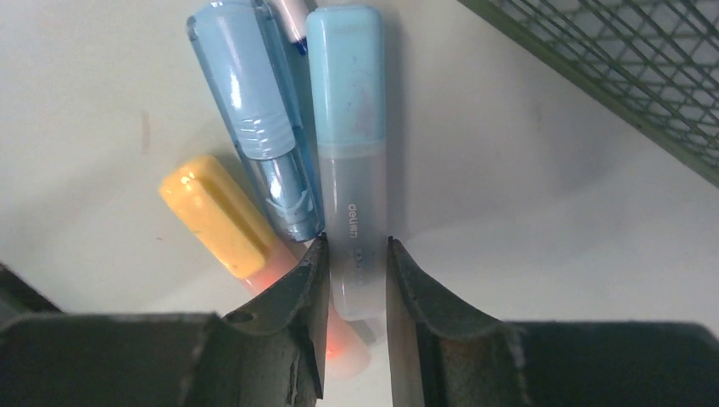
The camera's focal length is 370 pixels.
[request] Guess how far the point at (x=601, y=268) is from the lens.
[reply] about 182 mm
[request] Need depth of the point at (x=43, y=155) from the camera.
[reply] about 127 mm
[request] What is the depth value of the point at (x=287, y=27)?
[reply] about 116 mm
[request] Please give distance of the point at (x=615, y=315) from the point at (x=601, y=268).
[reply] about 36 mm
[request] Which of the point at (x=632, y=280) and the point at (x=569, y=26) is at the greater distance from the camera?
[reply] the point at (x=632, y=280)
